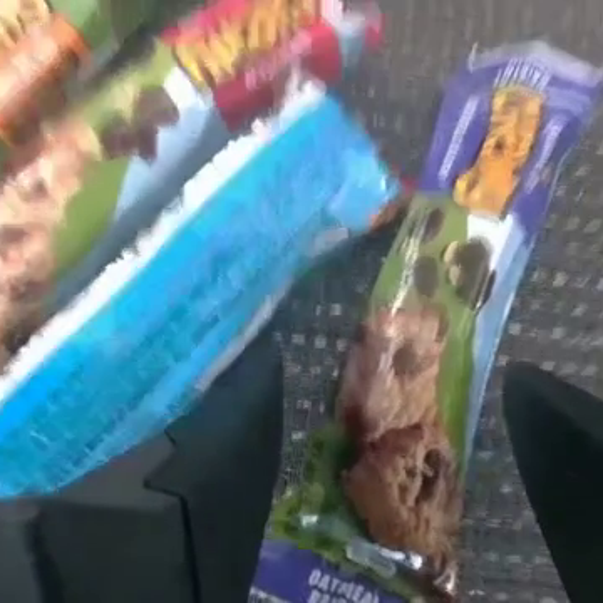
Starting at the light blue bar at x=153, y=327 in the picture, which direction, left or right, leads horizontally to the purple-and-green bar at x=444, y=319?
Right
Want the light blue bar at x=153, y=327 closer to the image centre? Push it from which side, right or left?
Left
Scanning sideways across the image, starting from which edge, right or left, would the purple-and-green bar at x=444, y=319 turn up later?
Left
